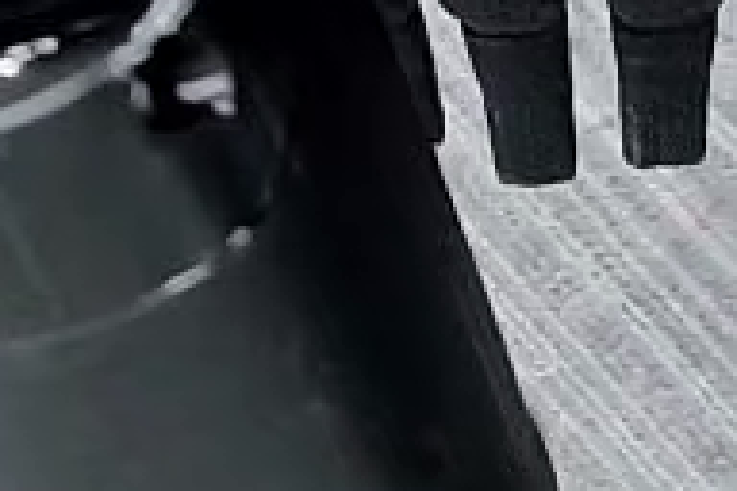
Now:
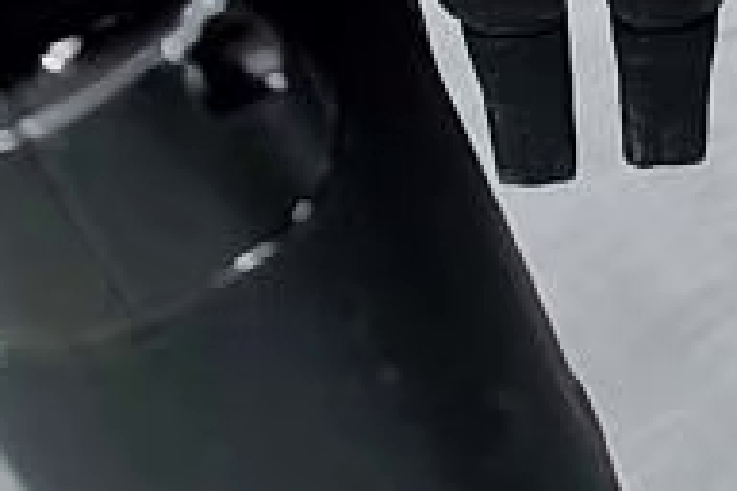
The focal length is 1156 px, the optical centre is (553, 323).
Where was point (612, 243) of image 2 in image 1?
hidden
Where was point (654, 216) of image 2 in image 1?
hidden
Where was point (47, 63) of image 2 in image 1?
on the gripper
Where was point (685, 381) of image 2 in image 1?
hidden
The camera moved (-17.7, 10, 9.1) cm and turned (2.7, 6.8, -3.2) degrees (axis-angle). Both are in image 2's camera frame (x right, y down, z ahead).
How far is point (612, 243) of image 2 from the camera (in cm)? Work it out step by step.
Match in image 1: hidden, so can't triangulate
Estimated depth ≈ 63.8 cm
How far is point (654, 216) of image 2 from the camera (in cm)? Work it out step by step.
Match in image 1: hidden, so can't triangulate
Estimated depth ≈ 62.9 cm
